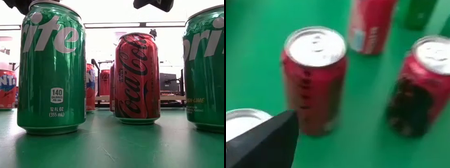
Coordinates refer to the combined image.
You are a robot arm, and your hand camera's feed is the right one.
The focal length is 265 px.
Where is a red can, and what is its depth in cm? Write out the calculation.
Position in the image: (315, 88)
Opposite edges: (284, 81), (344, 81)
Size in the image = 344 - 284 = 60 px
Physical size ~ 5.8 cm
Depth = focal length * physical size / size in the image = 265 * 5.8 / 60 = 25.6 cm
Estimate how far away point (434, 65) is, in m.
0.256
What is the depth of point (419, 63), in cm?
25.9
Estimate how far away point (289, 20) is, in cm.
45.4
